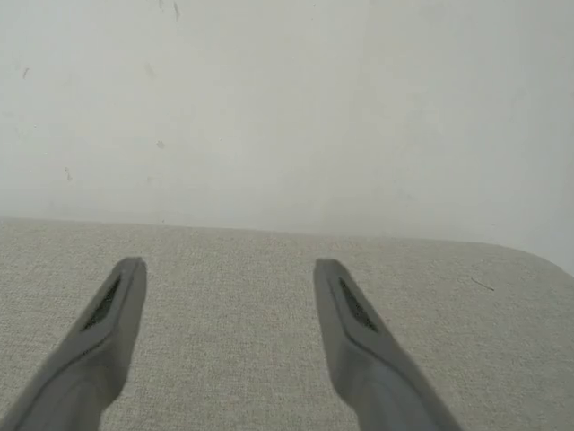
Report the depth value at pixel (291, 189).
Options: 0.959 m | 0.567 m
0.567 m
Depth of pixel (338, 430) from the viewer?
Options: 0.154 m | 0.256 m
0.256 m
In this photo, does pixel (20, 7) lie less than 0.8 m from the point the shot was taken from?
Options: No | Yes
Yes
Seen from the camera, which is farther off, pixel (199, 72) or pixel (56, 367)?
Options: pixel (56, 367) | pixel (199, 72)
pixel (199, 72)
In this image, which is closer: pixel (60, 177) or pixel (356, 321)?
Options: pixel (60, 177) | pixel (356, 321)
pixel (356, 321)
